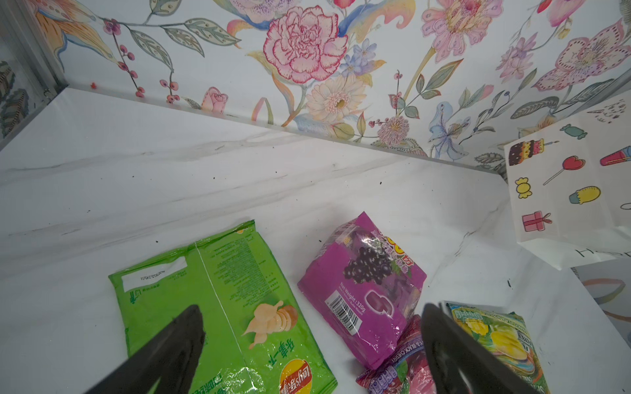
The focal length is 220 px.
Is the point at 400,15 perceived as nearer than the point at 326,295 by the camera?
No

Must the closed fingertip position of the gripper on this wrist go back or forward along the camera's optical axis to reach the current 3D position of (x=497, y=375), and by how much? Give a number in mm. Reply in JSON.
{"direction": "back", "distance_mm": 36}

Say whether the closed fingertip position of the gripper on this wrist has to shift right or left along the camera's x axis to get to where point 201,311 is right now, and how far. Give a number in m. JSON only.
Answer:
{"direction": "left", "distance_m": 0.125}

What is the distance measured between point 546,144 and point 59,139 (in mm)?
758

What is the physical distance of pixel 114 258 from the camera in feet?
0.88

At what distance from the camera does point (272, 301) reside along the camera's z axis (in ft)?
0.92

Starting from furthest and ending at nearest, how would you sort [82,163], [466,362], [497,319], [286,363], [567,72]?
[567,72]
[497,319]
[82,163]
[286,363]
[466,362]

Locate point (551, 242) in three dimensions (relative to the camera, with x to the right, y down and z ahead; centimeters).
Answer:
(34.1, 6.7, 31.5)

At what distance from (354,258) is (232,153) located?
284mm

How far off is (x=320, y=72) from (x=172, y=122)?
305 millimetres

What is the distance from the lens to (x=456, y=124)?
611mm

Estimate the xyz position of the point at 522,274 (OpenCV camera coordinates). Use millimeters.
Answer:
(449, 165, 473)

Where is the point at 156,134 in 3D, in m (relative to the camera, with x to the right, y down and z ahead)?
(-0.275, -0.096, 0.389)

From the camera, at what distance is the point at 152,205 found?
0.32 meters

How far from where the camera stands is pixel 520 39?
18.13 inches

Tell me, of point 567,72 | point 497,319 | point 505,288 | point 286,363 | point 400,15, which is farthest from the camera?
point 567,72

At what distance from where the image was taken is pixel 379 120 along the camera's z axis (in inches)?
22.32

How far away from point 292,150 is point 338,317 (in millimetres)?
316

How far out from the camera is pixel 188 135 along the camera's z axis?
16.14 inches

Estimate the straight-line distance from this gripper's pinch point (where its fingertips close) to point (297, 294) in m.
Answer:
0.23

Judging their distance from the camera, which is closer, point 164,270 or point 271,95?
point 164,270

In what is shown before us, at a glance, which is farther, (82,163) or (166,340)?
(82,163)

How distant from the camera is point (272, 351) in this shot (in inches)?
9.85

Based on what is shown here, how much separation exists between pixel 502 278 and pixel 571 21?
1.648 feet

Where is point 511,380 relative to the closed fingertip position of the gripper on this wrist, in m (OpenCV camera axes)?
(0.052, -0.004, -0.037)

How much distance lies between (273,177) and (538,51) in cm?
62.7

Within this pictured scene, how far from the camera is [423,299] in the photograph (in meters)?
0.37
